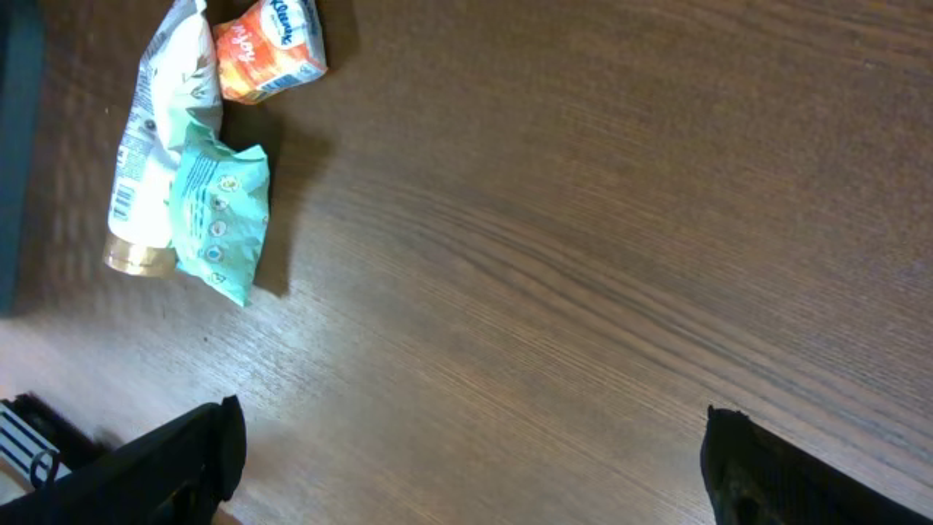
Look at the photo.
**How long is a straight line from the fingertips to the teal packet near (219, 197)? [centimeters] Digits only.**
27.9

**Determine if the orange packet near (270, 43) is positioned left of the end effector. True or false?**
True.

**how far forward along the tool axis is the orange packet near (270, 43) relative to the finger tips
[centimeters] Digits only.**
25.5

